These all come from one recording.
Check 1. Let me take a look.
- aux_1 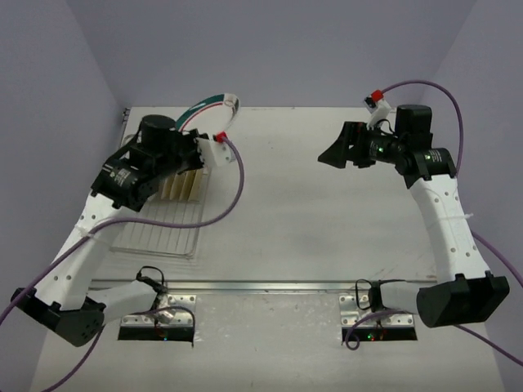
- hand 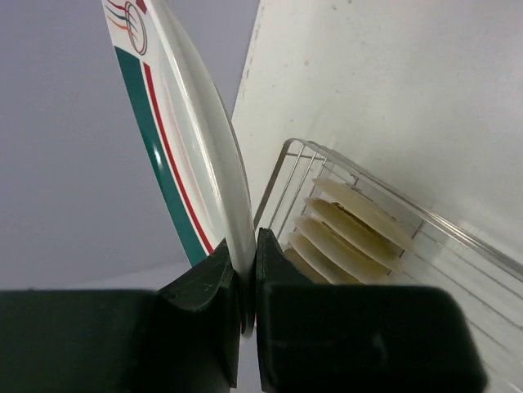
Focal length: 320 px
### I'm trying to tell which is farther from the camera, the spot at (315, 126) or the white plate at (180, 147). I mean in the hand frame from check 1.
the spot at (315, 126)

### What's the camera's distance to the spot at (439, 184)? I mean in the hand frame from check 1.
0.393m

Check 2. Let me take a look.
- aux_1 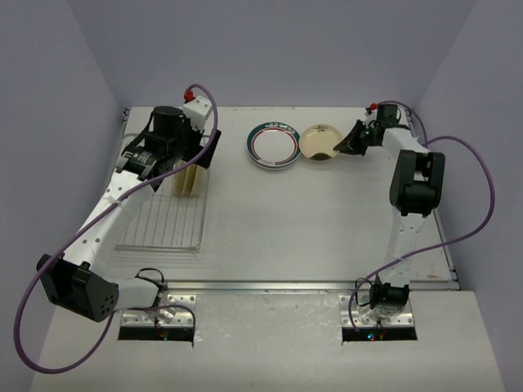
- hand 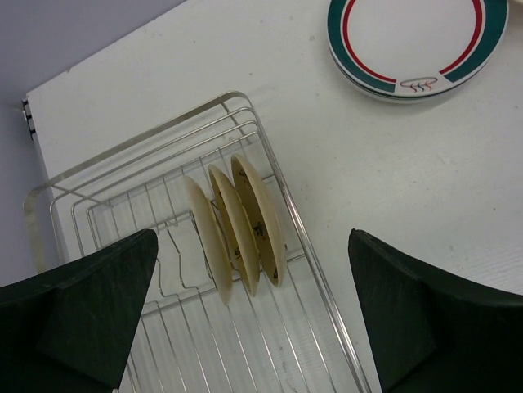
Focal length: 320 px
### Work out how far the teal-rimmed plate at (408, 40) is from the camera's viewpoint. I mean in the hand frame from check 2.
0.391m

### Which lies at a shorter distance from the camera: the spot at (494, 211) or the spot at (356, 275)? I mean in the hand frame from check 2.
the spot at (356, 275)

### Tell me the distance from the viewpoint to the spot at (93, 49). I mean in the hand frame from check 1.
0.467m

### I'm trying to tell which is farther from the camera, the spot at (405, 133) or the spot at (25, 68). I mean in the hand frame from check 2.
the spot at (25, 68)

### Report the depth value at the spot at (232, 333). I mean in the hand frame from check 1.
0.096m

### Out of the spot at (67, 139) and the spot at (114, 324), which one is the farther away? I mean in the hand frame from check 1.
the spot at (67, 139)

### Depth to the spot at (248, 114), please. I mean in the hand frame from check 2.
0.447m

